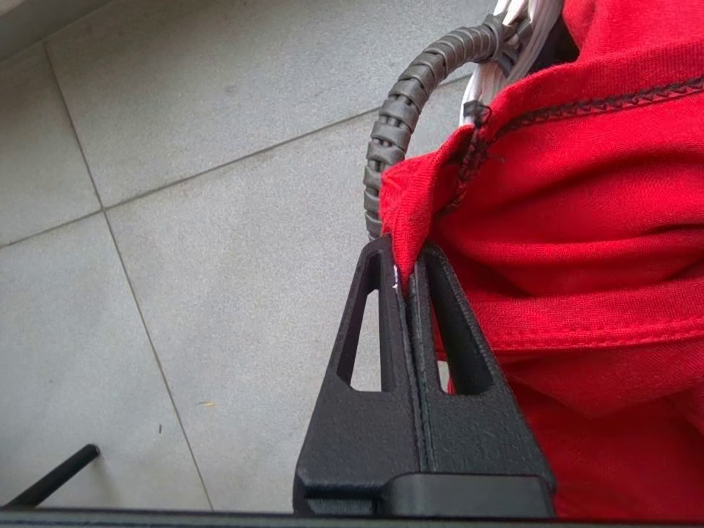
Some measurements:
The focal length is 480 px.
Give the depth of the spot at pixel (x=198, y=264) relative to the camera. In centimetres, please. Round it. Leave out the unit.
66
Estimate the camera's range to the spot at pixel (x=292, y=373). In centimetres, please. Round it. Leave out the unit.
65
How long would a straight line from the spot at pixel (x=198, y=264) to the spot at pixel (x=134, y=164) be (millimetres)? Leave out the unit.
159
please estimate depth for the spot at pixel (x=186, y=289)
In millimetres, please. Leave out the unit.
677
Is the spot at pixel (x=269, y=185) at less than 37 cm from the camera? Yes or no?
no
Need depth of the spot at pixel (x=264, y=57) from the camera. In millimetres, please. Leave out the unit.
579
